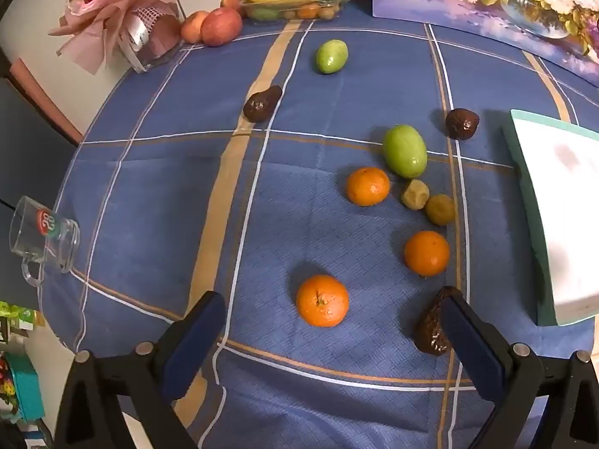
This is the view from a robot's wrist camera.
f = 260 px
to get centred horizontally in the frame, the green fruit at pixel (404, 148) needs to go left.
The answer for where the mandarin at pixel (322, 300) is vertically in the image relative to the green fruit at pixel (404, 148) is down.
